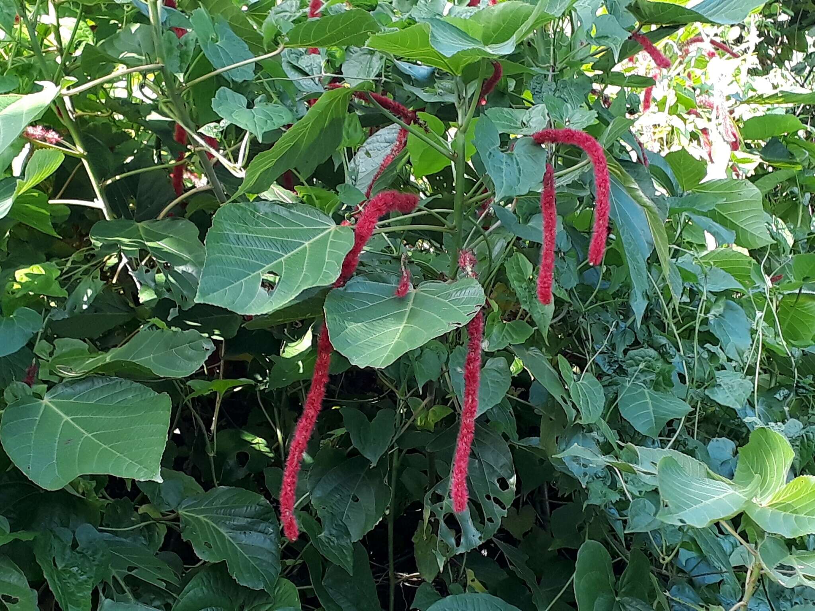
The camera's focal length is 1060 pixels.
Question: Need the broad oval leaf seen at x=395, y=316's length. [mm]
Answer: 142

Question: Does the leaf with holes seen at x=269, y=255 have a width larger than 70 millimeters? (yes/no)
Answer: Yes.

Question: What's your best estimate of how long the leaf with holes seen at x=269, y=255 is? [mm]
Answer: 141

Question: How much is the distance from the crimson flower tassel seen at x=327, y=349 to the green leaf seen at x=146, y=357? [mm]
Answer: 212

Question: Please tell me how long the green leaf seen at x=146, y=357 is. [mm]
Answer: 160

Question: The broad oval leaf seen at x=395, y=316 — depth? [mm]
Answer: 959

